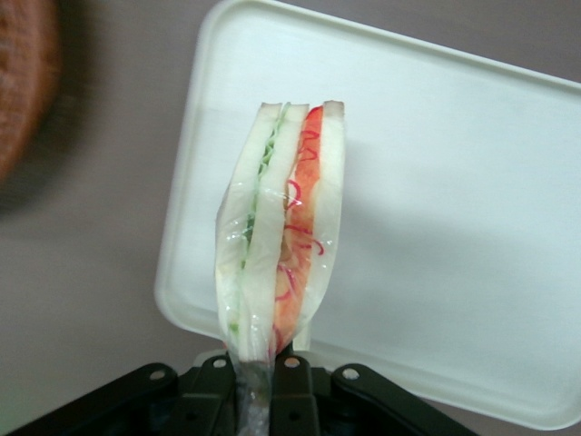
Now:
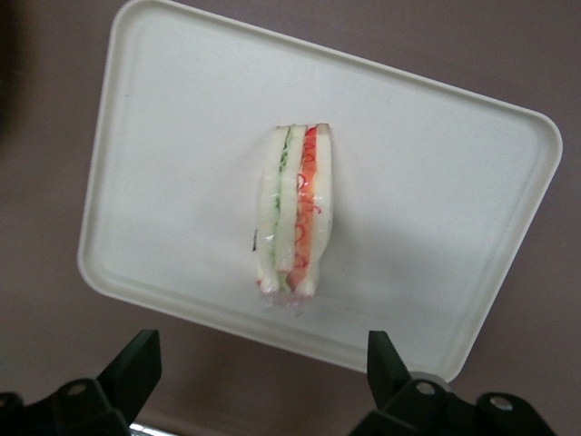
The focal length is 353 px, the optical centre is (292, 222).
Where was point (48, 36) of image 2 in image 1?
[127, 45]
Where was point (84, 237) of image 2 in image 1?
[163, 267]
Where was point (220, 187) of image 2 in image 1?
hidden
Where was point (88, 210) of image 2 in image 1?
[167, 237]
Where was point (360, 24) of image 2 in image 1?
[496, 22]
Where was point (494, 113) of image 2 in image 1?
out of view
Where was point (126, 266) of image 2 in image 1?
[208, 298]
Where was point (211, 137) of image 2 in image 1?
hidden
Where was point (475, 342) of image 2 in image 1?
out of view
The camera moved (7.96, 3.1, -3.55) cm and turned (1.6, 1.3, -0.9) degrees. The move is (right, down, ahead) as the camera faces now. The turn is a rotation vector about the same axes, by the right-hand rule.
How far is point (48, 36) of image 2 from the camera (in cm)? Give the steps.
In image 1: (127, 45)
Lens distortion: small
Without the rotation = (127, 45) rotated by (-1.6, -1.3, 0.9) degrees = (122, 53)
Parallax in x = 122 - 48 = 74 px
Pixels from centre = 122 - 292 = -170 px
Depth = (focal length × move right - pixels from centre × move ahead) / parallax = (353 × 7.96 - (-170) × (-3.55)) / 74 = (2809.88 - 603.5) / 74 = 2206.38 / 74 = 29.8 cm
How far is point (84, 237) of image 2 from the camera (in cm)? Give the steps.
In image 1: (163, 267)
Lens distortion: small
Without the rotation = (163, 267) rotated by (-1.6, -1.3, 0.9) degrees = (153, 275)
Parallax in x = 153 - 84 = 69 px
Pixels from centre = 153 - 292 = -139 px
Depth = (focal length × move right - pixels from centre × move ahead) / parallax = (353 × 7.96 - (-139) × (-3.55)) / 69 = (2809.88 - 493.45) / 69 = 2316.43 / 69 = 33.6 cm
